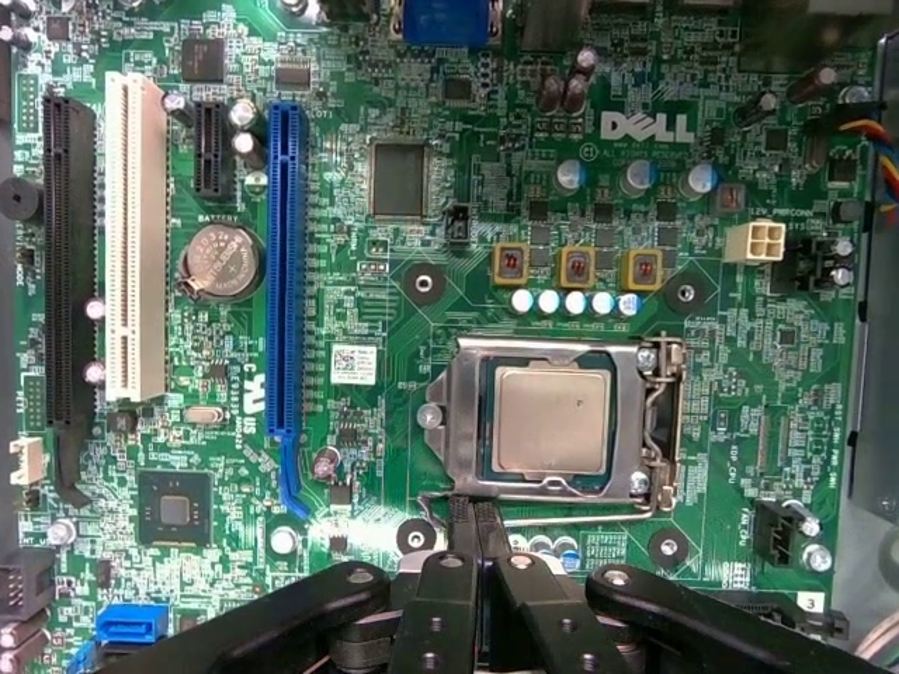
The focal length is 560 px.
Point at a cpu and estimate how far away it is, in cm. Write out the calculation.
Pixel: (551, 423)
Opposite edges: (495, 420), (607, 425)
Span in the image = √((607 − 495)² + (425 − 420)²) = 112 px
True span ≈ 3.2 cm
Distance = focal length × true span ÷ span in the image = 560 × 3.2 ÷ 112 = 16.0 cm
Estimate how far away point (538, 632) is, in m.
0.085
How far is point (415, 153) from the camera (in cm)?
15.7
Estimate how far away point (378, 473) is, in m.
0.164
